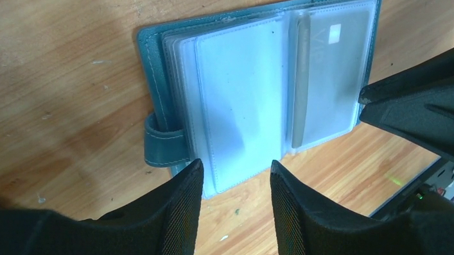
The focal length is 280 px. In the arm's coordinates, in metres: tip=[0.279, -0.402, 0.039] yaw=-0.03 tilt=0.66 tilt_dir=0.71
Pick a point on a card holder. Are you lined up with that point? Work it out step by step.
Card holder: pixel (257, 70)
Where the gripper would land, going straight down: (224, 155)
Error right in the image ≈ 0.020 m
Error up in the image ≈ 0.046 m
Image right, in the arm's axes = (cos(yaw), sin(yaw)) = (cos(-0.03), sin(-0.03)) = (1.000, -0.030)
Image up, in the arm's axes = (-sin(yaw), cos(yaw)) = (0.030, 1.000)
Move = error right × image right + error up × image up = 0.020 × (1.000, -0.030) + 0.046 × (0.030, 1.000) = (0.021, 0.045) m
New position = tip + move = (0.279, -0.402) + (0.021, 0.045) = (0.300, -0.357) m
Length of the move = √(0.021² + 0.045²) = 0.050 m
Lined up (within 0.02 m)? 0.050 ≥ 0.02, so no
